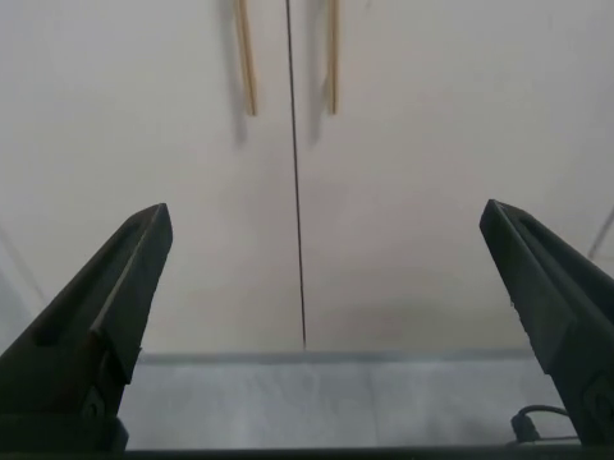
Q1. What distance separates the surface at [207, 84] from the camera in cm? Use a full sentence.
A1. The estimated depth of the surface at [207, 84] from the camera is 42.3 cm.

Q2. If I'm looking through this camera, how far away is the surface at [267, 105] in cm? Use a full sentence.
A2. The surface at [267, 105] appears at a camera distance of 44.1 cm.

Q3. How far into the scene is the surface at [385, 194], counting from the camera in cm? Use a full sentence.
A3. The range from the camera to the surface at [385, 194] is 52.1 cm.

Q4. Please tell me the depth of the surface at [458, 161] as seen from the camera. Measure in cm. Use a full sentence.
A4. The surface at [458, 161] is at a depth of 49.0 cm.

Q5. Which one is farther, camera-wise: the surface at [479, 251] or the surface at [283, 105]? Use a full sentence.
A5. As for the surface at [479, 251] and the surface at [283, 105], the farther away is the surface at [479, 251].

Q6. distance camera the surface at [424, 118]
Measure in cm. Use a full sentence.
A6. From the viewpoint of this photo, the surface at [424, 118] is 45.3 cm away.

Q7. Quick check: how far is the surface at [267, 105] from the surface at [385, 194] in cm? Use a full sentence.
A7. A straight line from the surface at [267, 105] to the surface at [385, 194] would be 18.4 cm long.

